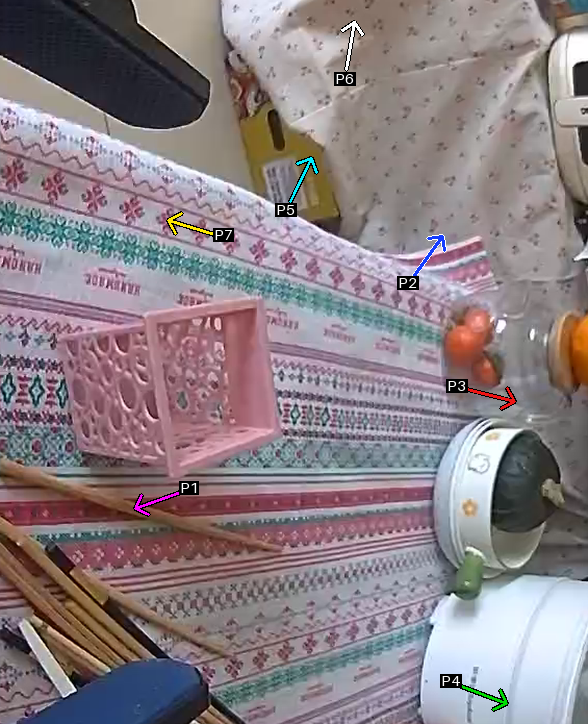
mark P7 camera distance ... 41 centimeters
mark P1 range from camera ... 39 centimeters
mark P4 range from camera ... 53 centimeters
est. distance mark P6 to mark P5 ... 19 centimeters
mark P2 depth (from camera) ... 82 centimeters
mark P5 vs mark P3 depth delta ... 14 centimeters
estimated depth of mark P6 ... 72 centimeters
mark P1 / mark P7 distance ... 19 centimeters
